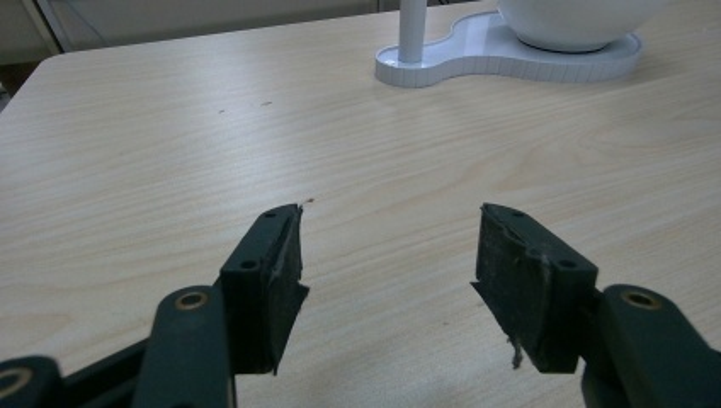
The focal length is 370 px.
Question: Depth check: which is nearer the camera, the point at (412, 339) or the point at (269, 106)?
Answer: The point at (412, 339).

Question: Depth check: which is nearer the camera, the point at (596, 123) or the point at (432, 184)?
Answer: The point at (432, 184).

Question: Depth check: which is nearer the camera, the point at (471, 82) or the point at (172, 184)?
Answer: The point at (172, 184).

